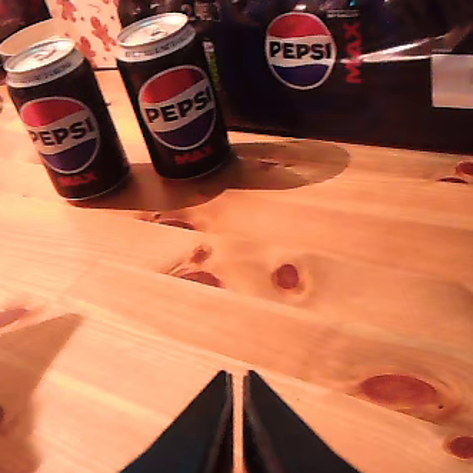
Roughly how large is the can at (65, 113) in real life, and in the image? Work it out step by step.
Actual size ≈ 12.3 cm
Opposite edges: (33, 45), (103, 193)
Size in pixels = √((103 - 33)² + (193 - 45)²) = 164 px
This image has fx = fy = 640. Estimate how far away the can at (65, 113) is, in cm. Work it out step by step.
Depth = focal length · actual size / size in pixels = 640 · 12.3 / 164 = 48.0 cm
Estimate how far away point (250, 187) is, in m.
0.48
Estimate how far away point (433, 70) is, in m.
0.42
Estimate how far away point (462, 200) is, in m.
0.41
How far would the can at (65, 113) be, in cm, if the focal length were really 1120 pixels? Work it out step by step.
Depth = focal length · actual size / size in pixels = 1120 · 12.3 / 164 = 84.0 cm
